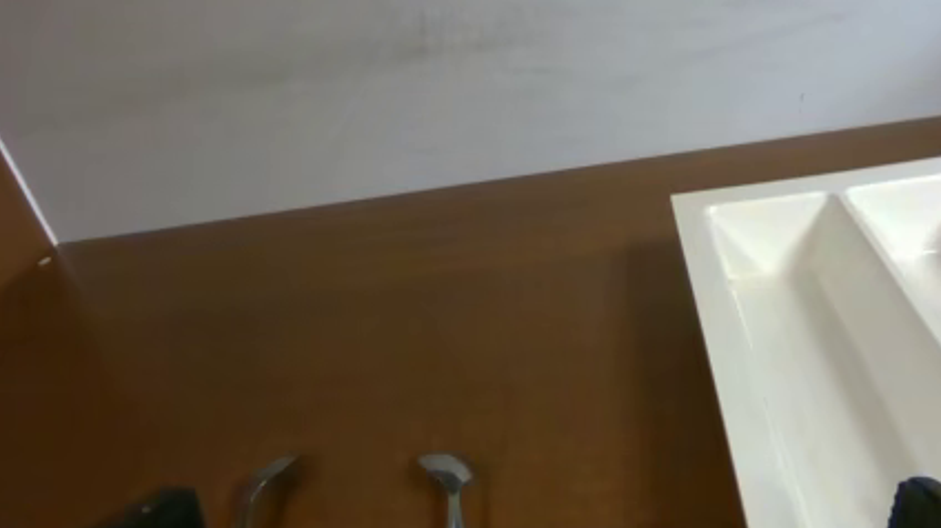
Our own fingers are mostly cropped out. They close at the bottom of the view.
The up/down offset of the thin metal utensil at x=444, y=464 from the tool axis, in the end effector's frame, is 15.8 centimetres down.
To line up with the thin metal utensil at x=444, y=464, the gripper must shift left.
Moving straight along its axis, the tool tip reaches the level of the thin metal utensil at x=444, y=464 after 18.9 centimetres.
